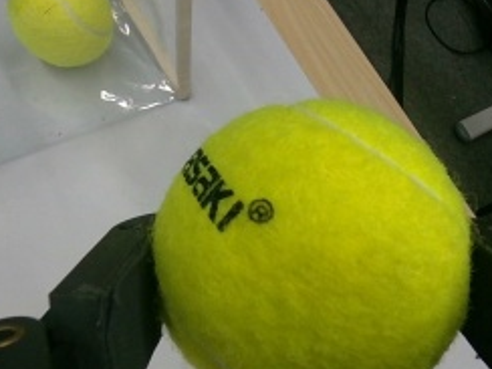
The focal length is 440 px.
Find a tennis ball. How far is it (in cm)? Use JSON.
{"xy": [313, 240], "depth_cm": 6.9}
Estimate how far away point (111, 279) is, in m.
0.072
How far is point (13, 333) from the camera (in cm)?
6.6
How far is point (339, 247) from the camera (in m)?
0.069
